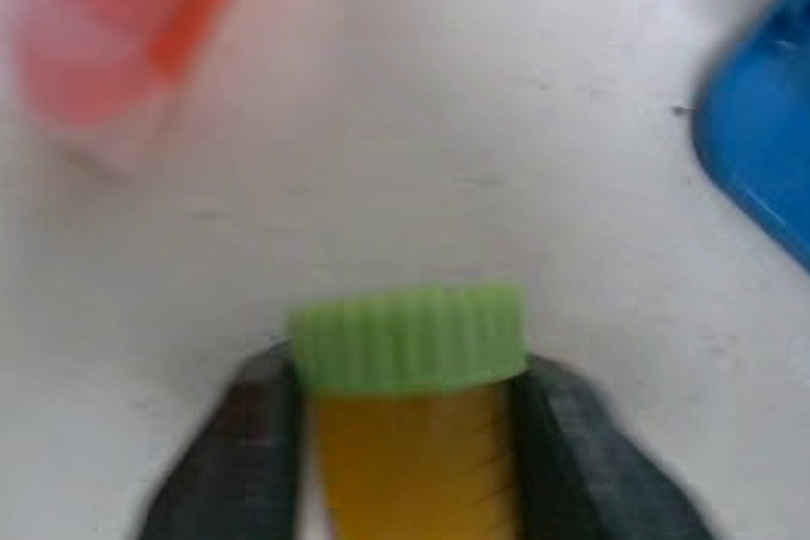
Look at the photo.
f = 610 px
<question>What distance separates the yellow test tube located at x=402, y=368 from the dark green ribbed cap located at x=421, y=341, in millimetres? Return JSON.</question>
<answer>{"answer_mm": 5}</answer>
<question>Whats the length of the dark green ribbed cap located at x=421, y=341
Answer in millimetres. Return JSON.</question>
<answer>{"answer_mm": 34}</answer>
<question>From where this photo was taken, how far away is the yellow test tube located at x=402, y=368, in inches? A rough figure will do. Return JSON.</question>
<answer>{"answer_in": 3}</answer>
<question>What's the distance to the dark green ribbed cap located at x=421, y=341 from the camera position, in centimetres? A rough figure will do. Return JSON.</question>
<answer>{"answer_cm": 8}</answer>
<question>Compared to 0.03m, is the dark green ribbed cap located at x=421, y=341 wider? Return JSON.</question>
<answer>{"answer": false}</answer>
